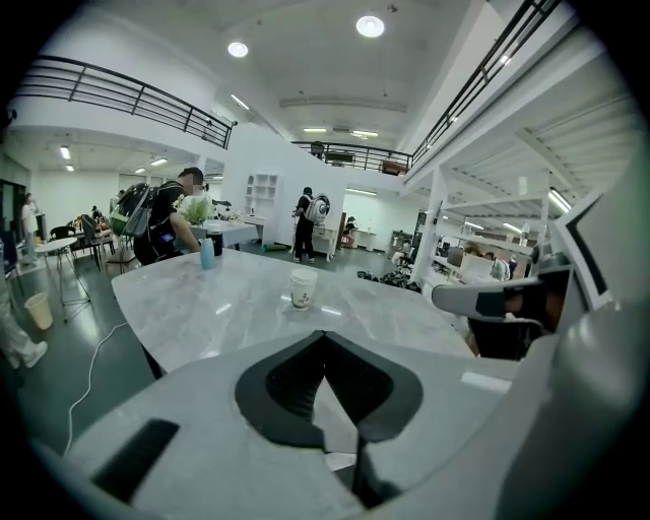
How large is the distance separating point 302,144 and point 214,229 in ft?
19.948

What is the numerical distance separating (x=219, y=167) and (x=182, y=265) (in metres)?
5.241

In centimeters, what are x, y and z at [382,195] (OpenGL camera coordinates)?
(213.1, 227.1, -534.2)

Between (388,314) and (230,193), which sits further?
(230,193)

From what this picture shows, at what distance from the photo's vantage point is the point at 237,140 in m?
3.571

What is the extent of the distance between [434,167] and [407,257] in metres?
3.064

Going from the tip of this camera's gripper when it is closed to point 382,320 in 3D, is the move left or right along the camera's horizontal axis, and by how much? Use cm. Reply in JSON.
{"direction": "right", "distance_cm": 16.6}

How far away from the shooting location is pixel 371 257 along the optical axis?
15.928ft

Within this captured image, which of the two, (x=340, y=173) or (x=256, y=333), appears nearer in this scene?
(x=256, y=333)

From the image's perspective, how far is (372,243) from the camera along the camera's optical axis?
18.782 ft

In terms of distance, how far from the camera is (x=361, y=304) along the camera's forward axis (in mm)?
511

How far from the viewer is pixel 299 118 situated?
5.365m

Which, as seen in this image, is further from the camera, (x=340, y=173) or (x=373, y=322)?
(x=340, y=173)

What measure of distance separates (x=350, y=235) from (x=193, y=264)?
5.352 meters

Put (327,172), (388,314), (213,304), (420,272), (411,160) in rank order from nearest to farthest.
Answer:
(213,304), (388,314), (420,272), (327,172), (411,160)

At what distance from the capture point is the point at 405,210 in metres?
5.276

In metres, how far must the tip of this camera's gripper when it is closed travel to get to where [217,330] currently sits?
0.318

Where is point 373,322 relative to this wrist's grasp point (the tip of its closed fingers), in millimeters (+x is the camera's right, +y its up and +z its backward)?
(131, -141, -307)

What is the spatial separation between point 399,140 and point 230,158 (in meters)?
6.548

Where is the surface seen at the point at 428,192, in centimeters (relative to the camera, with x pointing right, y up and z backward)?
(337.7, 209.7, -430.1)

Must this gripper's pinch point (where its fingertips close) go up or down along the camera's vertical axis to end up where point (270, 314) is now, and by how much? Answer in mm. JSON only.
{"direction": "down", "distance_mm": 101}

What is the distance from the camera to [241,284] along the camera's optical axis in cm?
48.7

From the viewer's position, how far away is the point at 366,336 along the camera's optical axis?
35.7cm

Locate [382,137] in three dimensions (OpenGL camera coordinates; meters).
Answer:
(2.514, 5.239, -5.570)

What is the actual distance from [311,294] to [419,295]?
0.556 meters

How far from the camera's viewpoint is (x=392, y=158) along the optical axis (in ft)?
15.176

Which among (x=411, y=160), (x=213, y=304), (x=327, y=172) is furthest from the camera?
(x=411, y=160)
